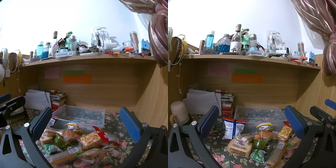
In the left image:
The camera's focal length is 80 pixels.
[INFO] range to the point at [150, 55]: 22.2 cm
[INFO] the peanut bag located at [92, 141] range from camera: 21.7 cm
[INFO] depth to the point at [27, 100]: 45.6 cm
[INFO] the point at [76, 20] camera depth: 48.1 cm
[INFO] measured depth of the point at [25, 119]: 36.5 cm
